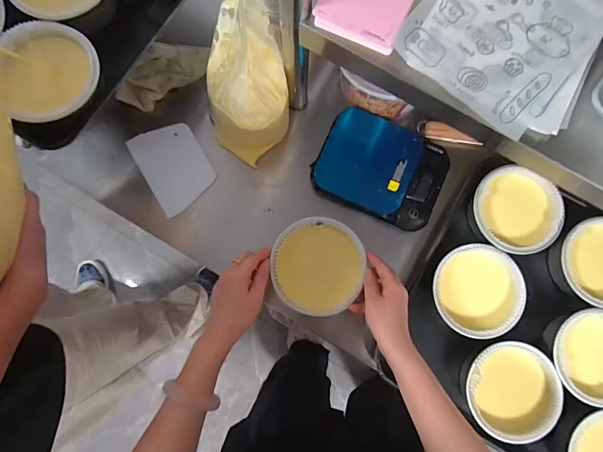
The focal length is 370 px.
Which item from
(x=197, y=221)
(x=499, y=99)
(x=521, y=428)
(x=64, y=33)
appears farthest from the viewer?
(x=197, y=221)

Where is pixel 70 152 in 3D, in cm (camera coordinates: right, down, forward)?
(-39.2, -12.4, 62.9)

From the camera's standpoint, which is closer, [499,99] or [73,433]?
[499,99]

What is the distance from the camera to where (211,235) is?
0.720 metres

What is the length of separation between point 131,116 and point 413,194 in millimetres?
521

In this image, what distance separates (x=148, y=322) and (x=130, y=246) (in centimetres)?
61.2

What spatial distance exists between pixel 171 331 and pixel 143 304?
11.1 centimetres

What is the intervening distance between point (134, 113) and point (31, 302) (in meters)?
0.408

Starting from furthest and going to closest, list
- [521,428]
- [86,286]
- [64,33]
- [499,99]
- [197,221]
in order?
[86,286], [197,221], [521,428], [64,33], [499,99]

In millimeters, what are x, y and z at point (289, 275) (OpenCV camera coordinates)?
(-16, 68, 507)

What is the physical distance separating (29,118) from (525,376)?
2.497ft

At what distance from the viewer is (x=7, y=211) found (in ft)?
1.255

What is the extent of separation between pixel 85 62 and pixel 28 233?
0.233 meters

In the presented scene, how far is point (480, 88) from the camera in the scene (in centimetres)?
40.6

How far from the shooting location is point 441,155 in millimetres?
611

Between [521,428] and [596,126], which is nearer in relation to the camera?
[596,126]

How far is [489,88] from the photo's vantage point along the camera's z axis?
40.6cm

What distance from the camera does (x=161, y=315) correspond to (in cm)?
88.3

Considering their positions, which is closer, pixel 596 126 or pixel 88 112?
pixel 596 126

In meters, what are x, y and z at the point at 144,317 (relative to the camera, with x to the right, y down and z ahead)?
(-0.352, 0.205, 0.826)

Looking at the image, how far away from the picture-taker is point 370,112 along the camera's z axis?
61.1cm

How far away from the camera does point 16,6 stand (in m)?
0.480

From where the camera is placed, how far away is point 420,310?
61.1 cm
